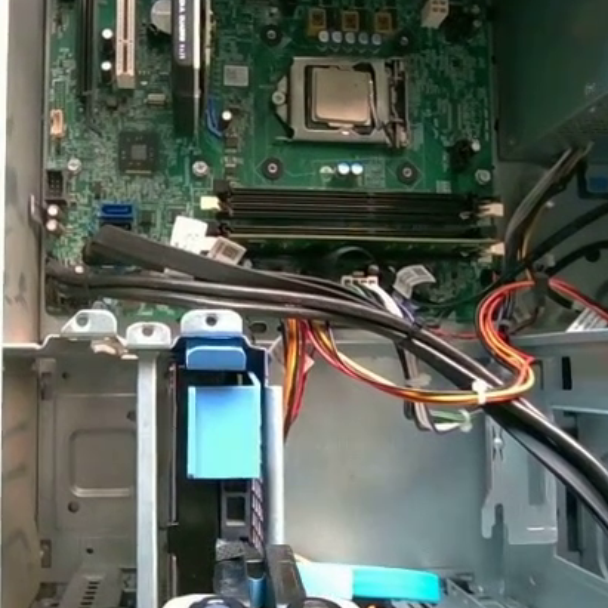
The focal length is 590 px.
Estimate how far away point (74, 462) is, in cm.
31.1
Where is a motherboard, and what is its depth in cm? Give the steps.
Location: (305, 116)
Opposite edges: (46, 137), (491, 137)
Size in pixels = 491 − 46 = 445 px
Real size ≈ 24.4 cm
Depth = focal length × real size / size in pixels = 590 × 24.4 / 445 = 32.4 cm
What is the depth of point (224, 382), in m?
0.168
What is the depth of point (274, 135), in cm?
31.4
